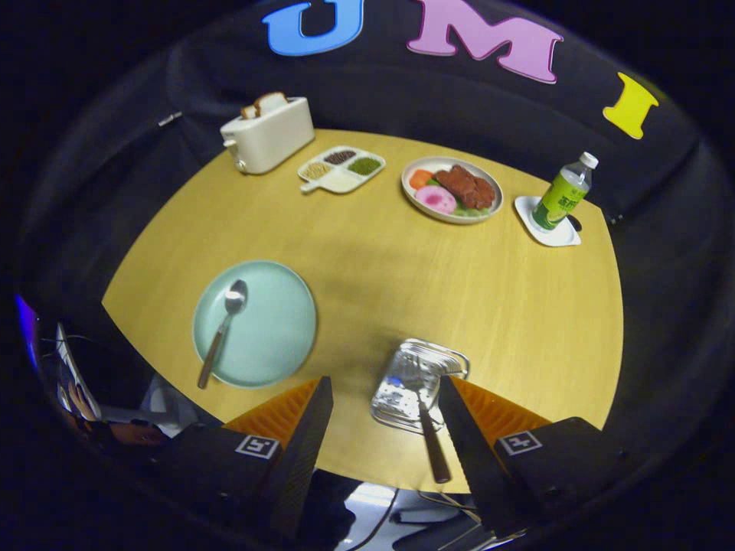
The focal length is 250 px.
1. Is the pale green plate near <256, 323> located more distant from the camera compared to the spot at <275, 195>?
No.
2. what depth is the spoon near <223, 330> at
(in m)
I'd estimate 0.326 meters.
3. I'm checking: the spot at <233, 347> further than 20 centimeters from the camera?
Yes.
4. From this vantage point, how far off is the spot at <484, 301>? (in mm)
About 337 millimeters.
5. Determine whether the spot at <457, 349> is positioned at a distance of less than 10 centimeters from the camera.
No.
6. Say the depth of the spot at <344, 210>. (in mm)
Its depth is about 451 millimeters.
